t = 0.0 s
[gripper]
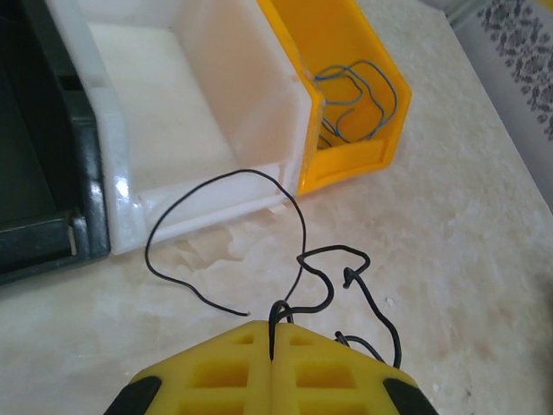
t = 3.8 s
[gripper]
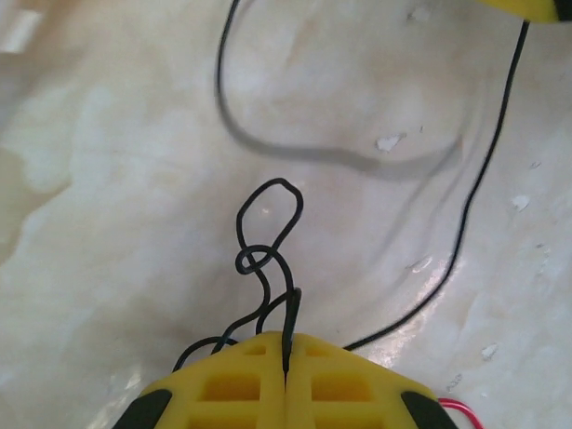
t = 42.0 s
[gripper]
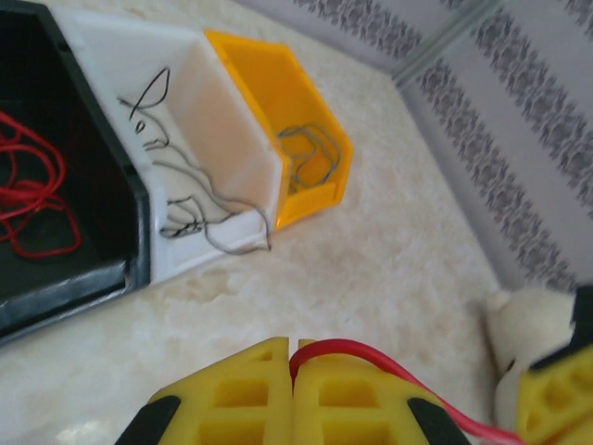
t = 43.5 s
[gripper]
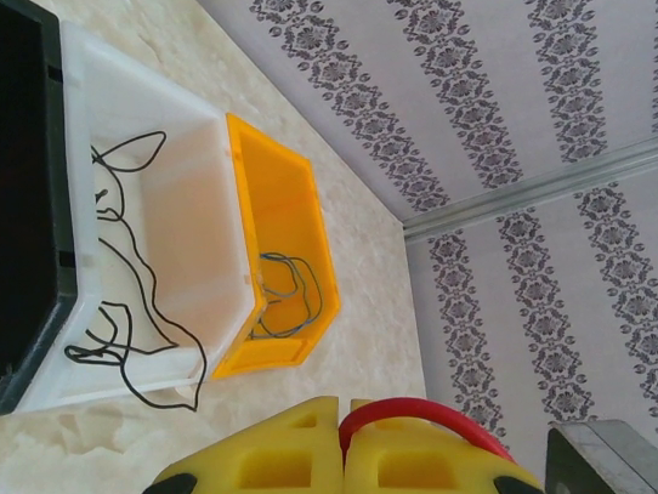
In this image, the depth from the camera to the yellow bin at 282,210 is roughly 43.9 cm.
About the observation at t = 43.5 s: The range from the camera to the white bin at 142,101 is 28.3 cm.
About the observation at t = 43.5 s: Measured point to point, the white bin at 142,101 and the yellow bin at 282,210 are 17.7 cm apart.
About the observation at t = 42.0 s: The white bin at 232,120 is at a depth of 31.1 cm.
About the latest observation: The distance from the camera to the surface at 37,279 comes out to 19.8 cm.
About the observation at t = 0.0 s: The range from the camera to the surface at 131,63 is 24.6 cm.
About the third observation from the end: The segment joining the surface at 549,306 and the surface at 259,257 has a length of 10.7 cm.
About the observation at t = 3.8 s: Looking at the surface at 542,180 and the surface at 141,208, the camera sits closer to the surface at 141,208.
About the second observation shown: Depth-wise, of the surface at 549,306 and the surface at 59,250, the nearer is the surface at 59,250.
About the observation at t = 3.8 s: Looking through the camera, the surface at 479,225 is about 13.1 cm away.
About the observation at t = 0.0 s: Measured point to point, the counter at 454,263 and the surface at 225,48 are 29.6 cm apart.
